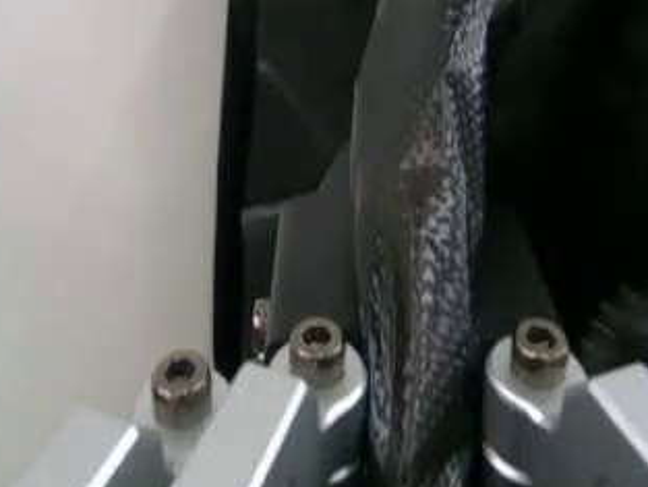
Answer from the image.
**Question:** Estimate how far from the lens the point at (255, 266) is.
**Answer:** roughly 388 mm

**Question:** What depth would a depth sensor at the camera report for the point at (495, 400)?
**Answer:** roughly 90 mm

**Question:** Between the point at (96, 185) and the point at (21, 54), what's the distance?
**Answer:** roughly 68 mm

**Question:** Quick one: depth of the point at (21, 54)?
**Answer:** roughly 359 mm

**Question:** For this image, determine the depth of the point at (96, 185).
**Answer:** roughly 392 mm

